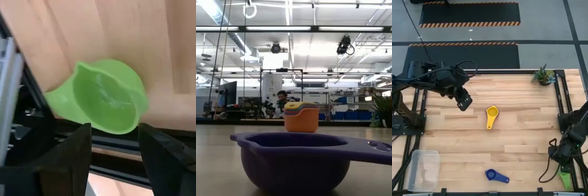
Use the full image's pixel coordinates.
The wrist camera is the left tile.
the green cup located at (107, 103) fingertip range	42 millimetres
